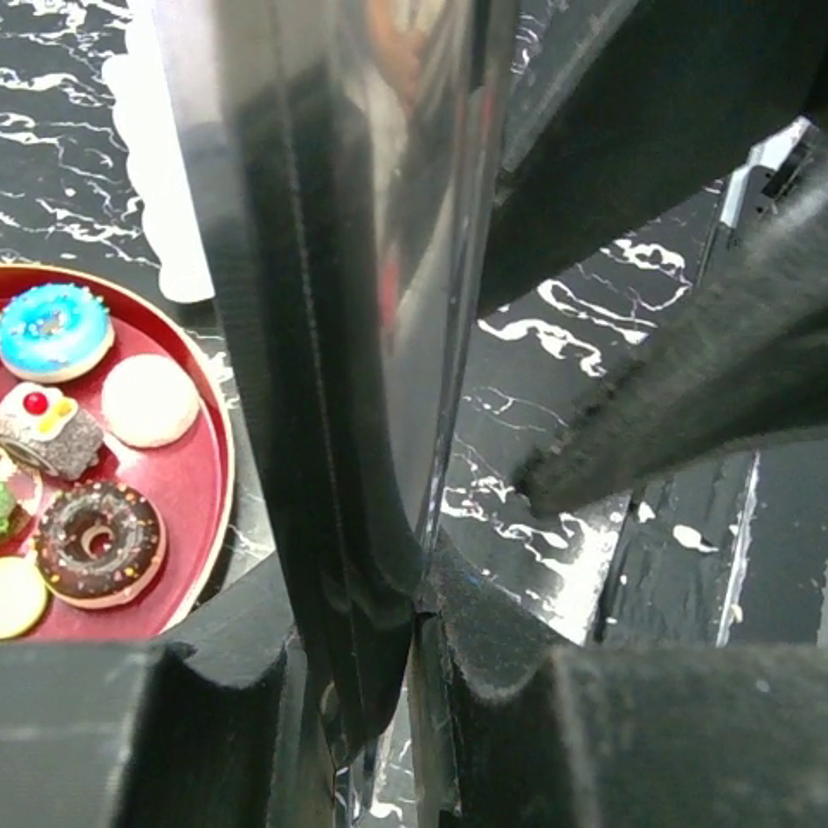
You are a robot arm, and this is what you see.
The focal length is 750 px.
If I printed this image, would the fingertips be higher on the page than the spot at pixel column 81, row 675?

yes

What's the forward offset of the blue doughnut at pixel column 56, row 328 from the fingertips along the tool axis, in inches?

10.0 in

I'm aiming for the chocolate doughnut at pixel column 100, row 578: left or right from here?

left

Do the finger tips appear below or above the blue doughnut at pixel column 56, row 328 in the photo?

below

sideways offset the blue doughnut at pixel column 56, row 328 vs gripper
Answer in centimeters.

left: 19.9 cm

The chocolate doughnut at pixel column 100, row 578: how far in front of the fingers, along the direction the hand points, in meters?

0.103 m

